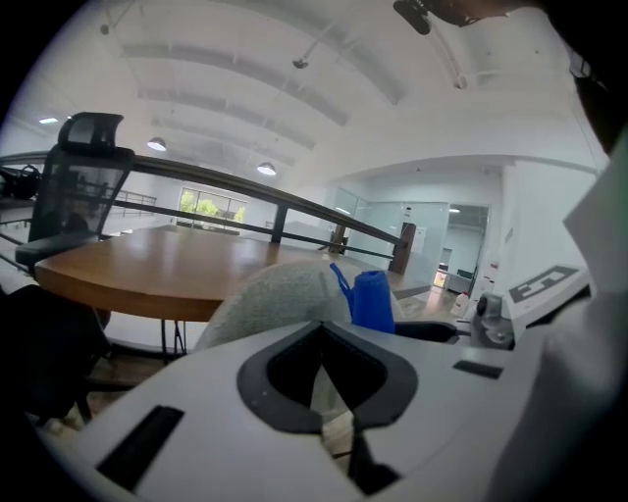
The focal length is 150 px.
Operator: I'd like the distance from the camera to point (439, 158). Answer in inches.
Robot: 53.0 inches
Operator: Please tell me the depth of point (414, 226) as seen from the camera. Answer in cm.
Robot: 165.7 centimetres
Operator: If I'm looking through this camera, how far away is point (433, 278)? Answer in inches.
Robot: 107.6 inches
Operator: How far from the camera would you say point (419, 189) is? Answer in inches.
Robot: 125.2 inches
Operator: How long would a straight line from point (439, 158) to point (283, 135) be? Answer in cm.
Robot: 393.3 centimetres
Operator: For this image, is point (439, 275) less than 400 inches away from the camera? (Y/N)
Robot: Y
